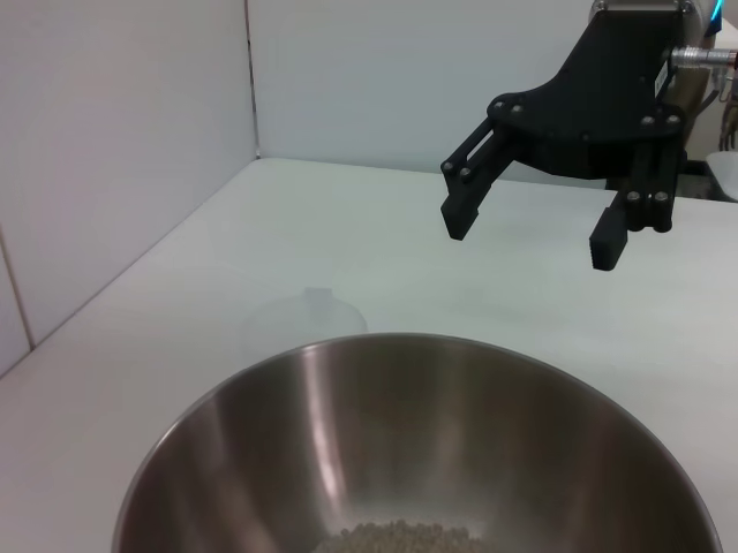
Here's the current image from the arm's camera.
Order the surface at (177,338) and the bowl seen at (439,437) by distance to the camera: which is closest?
the bowl seen at (439,437)
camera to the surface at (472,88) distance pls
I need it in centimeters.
74.5 cm
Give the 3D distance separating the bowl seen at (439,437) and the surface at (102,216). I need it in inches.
13.4 in
